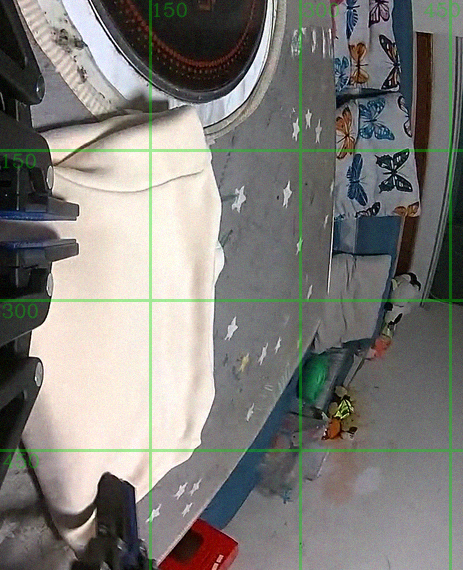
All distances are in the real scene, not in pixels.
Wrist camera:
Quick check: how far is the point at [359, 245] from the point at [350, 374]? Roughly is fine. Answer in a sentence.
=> The straight-line distance between the point at [359, 245] and the point at [350, 374] is 0.9m.
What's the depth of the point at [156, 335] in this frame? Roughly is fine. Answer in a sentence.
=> The z-distance from the camera to the point at [156, 335] is 0.2m.
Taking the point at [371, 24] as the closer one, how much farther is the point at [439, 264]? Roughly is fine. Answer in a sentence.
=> Behind the point at [371, 24], at a greater camera distance, sits the point at [439, 264], by 1.6m.
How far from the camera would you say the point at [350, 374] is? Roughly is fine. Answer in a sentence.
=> The point at [350, 374] has a depth from the camera of 2.6m.
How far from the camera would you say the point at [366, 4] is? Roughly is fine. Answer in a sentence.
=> Measured from the camera, the point at [366, 4] is 1.3m away.
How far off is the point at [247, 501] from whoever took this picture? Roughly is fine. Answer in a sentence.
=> In camera coordinates, the point at [247, 501] has a depth of 2.0m.
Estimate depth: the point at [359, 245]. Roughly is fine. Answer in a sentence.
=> The z-distance from the camera to the point at [359, 245] is 2.2m.
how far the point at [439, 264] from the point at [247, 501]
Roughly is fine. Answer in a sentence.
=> From the point at [439, 264] to the point at [247, 501] it is 2.2m.
